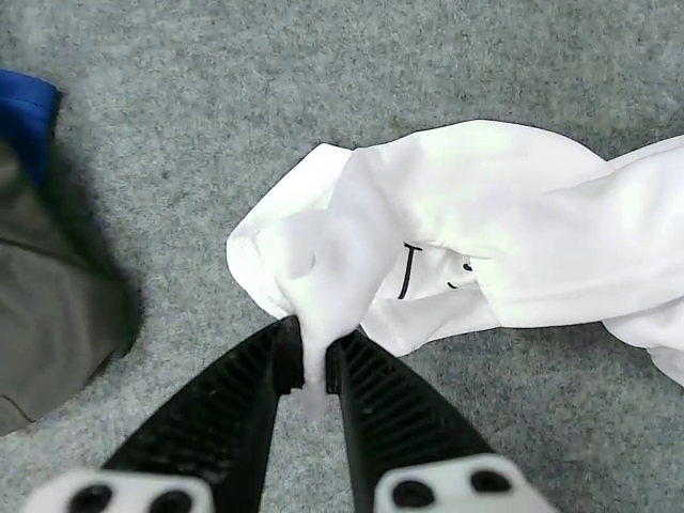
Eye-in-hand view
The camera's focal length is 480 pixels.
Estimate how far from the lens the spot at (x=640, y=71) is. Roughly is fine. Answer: 23cm
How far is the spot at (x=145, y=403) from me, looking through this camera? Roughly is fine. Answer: 25cm
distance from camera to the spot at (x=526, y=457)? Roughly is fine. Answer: 23cm
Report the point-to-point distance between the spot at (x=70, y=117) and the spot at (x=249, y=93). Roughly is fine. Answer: 9cm
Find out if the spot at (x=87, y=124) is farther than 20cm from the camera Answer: yes
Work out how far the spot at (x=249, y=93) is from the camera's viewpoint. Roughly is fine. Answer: 25cm
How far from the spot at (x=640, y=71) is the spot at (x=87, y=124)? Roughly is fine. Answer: 28cm
